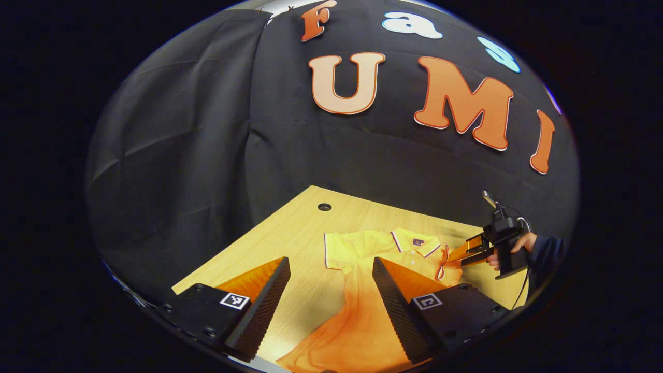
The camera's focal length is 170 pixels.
Not the pixel distance, the real one: how far is the point at (315, 109) from the point at (450, 255)? -> roughly 0.773 m
What's the spatial distance between the point at (245, 133) and the point at (407, 119)? -> roughly 0.702 m
How much distance separates the camera from the point at (431, 272)? -> roughly 0.352 m
